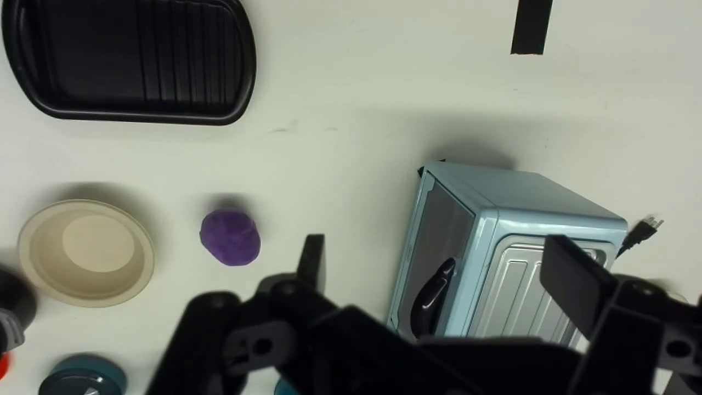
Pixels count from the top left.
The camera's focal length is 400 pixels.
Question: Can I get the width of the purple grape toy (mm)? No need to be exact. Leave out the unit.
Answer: 75

